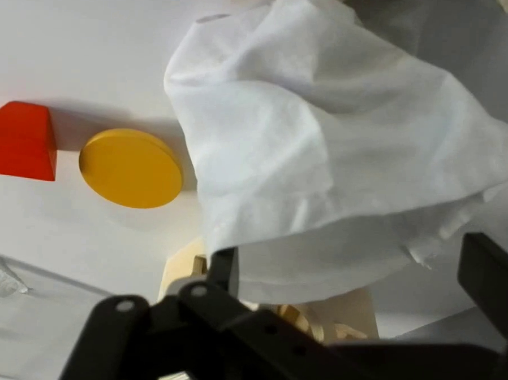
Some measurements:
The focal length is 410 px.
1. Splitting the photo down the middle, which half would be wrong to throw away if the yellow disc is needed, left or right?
left
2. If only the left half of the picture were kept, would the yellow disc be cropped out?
no
